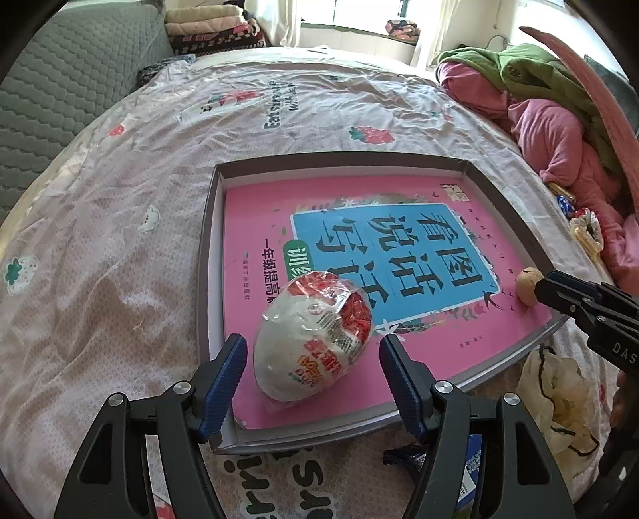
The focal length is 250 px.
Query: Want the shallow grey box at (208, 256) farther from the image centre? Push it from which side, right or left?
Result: Right.
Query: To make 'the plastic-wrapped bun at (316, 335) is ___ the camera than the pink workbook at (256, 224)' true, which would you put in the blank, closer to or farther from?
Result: Closer to.
